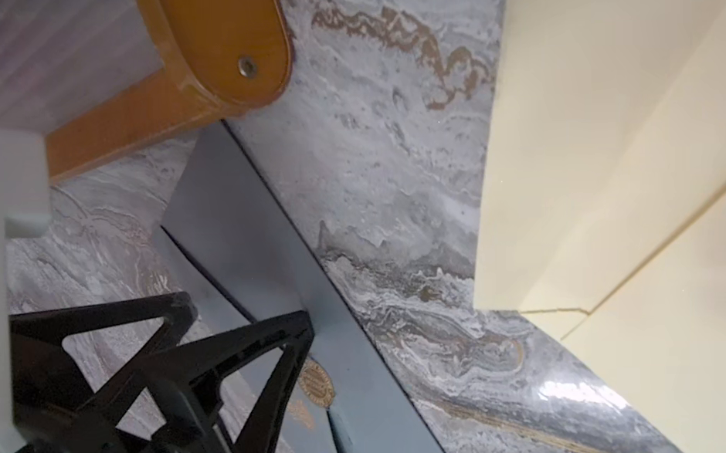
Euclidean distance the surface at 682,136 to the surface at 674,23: 2.2 centimeters
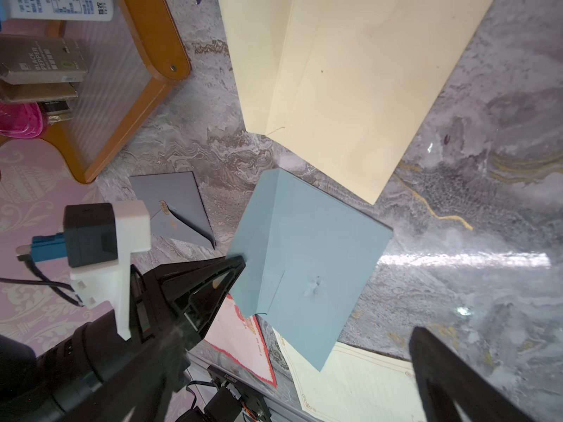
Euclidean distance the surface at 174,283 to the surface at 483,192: 23.9 centimeters
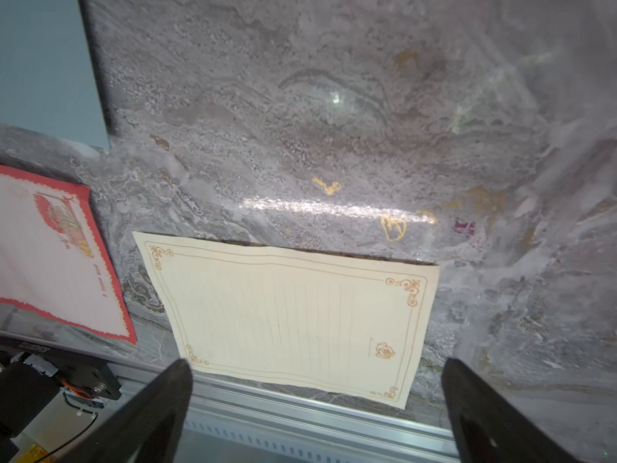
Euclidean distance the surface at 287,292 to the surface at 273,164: 8.8 centimeters
